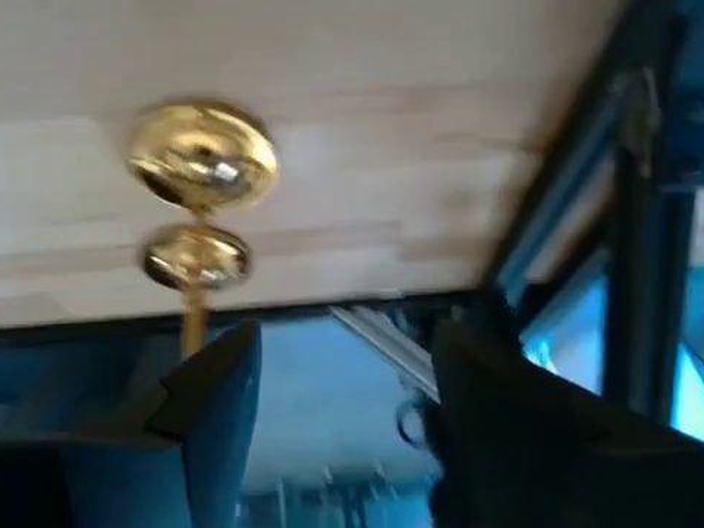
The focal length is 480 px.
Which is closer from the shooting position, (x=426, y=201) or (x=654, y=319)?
(x=654, y=319)

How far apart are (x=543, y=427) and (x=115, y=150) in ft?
0.669

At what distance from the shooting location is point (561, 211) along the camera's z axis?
26.1 cm

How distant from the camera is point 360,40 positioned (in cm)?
17.7

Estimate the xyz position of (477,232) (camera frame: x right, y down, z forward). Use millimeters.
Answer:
(77, -20, 303)

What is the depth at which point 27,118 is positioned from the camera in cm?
18.3

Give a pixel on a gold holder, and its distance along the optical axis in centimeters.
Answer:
(200,154), 20.9 centimeters

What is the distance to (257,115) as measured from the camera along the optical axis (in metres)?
0.199

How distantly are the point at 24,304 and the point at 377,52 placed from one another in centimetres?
28.8

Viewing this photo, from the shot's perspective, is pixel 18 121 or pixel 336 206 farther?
pixel 336 206

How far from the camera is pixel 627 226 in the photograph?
0.191m

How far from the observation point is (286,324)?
374mm

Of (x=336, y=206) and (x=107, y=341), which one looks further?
(x=107, y=341)

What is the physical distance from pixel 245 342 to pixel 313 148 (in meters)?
0.149

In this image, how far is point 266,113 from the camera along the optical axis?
0.200 m

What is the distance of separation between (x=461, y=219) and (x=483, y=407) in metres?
0.214

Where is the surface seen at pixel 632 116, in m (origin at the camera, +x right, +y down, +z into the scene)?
(0.102, -0.054, 0.182)

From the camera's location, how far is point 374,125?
0.215 meters
